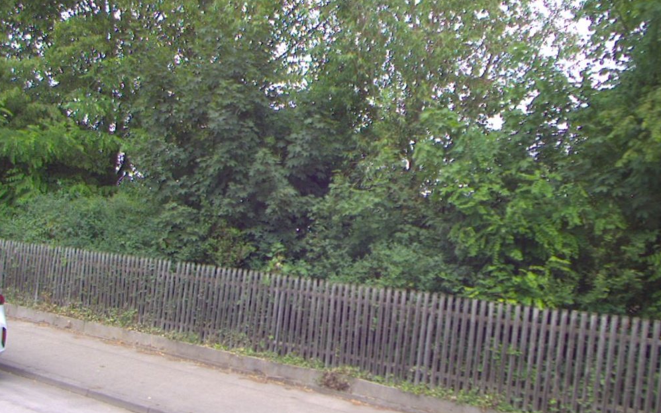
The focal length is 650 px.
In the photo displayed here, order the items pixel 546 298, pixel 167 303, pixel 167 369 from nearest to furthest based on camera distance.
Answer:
pixel 546 298 < pixel 167 369 < pixel 167 303

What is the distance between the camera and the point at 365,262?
10.2 m

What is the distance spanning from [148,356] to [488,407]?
5.26m

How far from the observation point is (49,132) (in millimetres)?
14325

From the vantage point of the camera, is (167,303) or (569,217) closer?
(569,217)

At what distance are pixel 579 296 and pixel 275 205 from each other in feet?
15.1

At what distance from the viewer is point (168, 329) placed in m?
10.6

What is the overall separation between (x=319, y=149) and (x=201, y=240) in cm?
246

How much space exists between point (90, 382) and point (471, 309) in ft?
15.8

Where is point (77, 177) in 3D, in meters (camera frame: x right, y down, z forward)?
(-5.87, -0.63, 15.33)

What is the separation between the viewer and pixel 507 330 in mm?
7665

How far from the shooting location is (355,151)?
41.3ft

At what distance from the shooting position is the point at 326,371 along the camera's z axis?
28.8 feet

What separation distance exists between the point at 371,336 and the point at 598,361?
112 inches

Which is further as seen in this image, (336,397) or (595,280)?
(336,397)

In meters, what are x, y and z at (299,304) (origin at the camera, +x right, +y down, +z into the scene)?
(-0.45, 1.36, 9.26)

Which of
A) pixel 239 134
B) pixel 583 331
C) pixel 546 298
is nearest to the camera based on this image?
pixel 583 331

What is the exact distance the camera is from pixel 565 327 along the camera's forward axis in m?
7.39

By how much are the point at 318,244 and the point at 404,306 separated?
191 cm

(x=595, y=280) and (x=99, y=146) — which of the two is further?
(x=99, y=146)

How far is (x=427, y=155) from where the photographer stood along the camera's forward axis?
9.13 meters

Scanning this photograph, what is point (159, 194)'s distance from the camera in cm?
1200

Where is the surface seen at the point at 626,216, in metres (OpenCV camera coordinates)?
(3.49, 0.12, 7.79)
